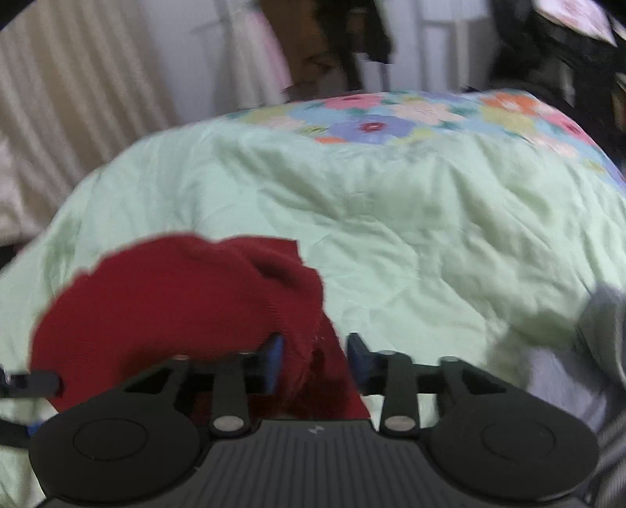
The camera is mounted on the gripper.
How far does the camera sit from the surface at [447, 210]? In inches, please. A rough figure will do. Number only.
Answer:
10
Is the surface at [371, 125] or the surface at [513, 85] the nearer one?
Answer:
surface at [371, 125]
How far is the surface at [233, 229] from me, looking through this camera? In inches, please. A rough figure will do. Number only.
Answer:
11
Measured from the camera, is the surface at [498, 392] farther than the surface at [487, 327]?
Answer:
no
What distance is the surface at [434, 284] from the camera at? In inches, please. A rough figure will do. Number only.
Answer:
10
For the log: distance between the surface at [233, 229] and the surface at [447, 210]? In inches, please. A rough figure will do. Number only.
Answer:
8
